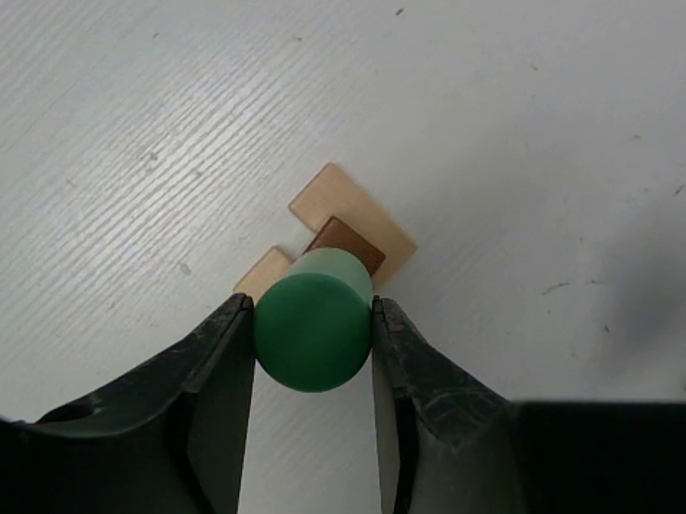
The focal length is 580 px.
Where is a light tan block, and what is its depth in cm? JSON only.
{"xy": [332, 196], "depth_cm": 27.2}
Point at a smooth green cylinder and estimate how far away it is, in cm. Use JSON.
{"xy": [314, 313], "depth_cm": 14.0}
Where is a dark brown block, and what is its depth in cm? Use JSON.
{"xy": [337, 234], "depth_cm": 24.4}
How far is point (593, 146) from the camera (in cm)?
29.5
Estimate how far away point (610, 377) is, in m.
0.303
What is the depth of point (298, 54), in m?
0.279
